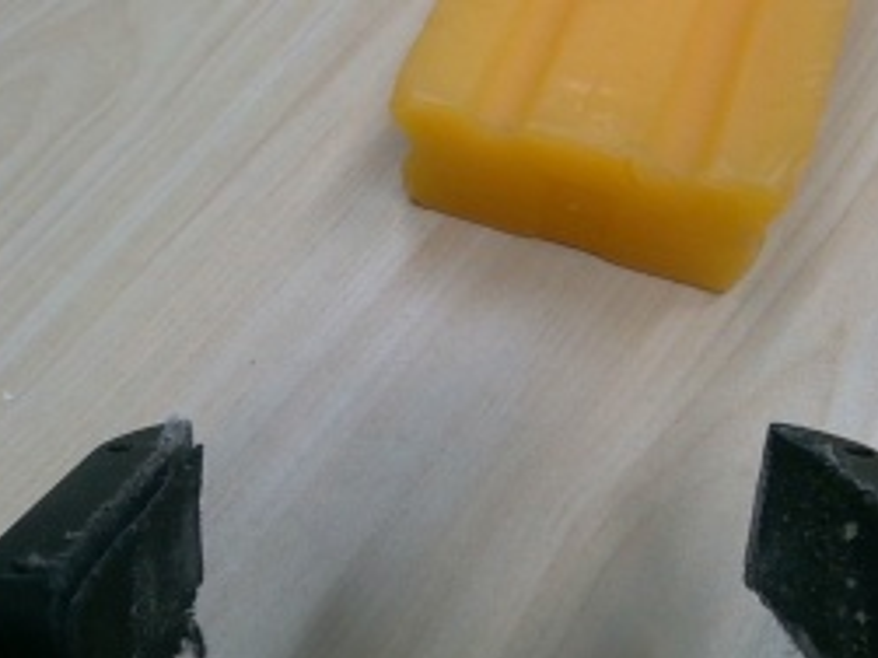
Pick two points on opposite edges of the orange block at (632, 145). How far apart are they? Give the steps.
Actual size ~ 6.8 cm
Edges: (407, 145), (813, 145)
Size in pixels = 813 - 407 = 406 px
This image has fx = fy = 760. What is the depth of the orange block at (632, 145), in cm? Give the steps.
Depth = focal length * actual size / size in pixels = 760 * 6.8 / 406 = 12.7 cm
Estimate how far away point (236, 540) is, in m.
0.136
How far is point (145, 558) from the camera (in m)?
0.079
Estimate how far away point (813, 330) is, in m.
0.143
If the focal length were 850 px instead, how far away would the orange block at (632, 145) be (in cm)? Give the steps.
Depth = focal length * actual size / size in pixels = 850 * 6.8 / 406 = 14.2 cm
